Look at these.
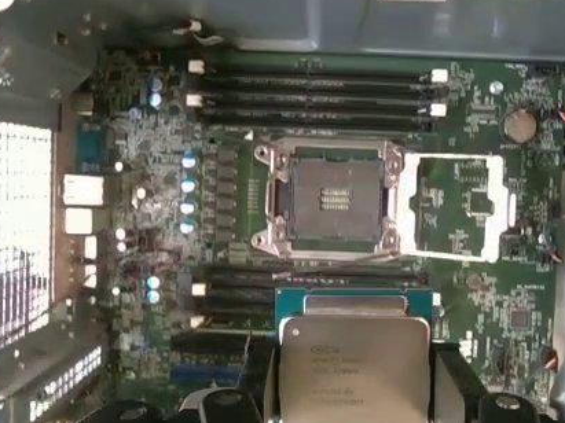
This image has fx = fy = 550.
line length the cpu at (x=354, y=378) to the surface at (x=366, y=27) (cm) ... 19.5
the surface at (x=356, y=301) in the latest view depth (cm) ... 16.2
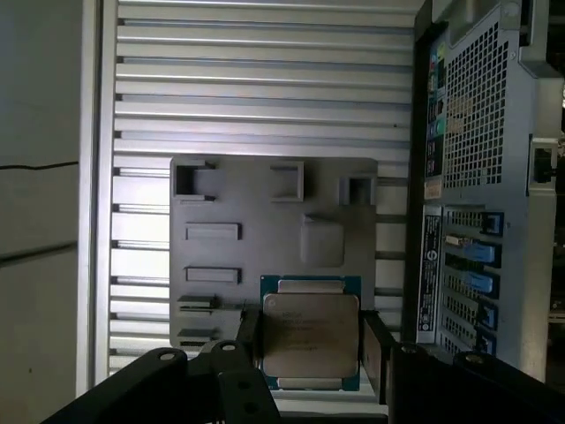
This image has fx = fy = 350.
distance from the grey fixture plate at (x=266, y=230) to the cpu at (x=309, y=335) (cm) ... 21.8
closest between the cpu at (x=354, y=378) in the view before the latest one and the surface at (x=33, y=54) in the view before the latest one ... cpu at (x=354, y=378) in the view before the latest one
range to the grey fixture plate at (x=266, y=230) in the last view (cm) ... 36.8
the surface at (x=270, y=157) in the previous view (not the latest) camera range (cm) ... 34.4
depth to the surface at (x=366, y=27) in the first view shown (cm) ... 28.3
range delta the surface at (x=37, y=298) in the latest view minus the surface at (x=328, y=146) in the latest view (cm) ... 86.1
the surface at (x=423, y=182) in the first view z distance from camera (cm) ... 33.9
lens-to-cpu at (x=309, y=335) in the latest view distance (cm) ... 15.6
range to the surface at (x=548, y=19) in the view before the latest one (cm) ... 25.2
